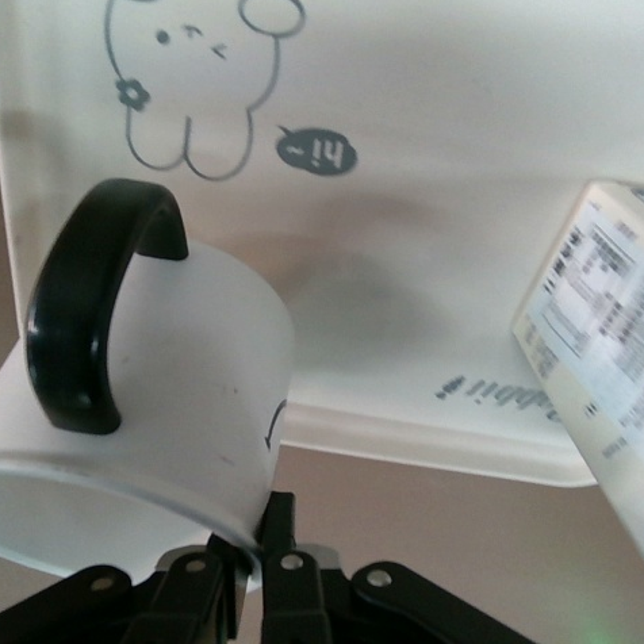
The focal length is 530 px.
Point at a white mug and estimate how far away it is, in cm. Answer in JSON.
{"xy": [127, 447], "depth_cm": 11.7}
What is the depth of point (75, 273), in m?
0.099
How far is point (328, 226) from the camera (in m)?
0.197
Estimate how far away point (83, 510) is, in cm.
17.7
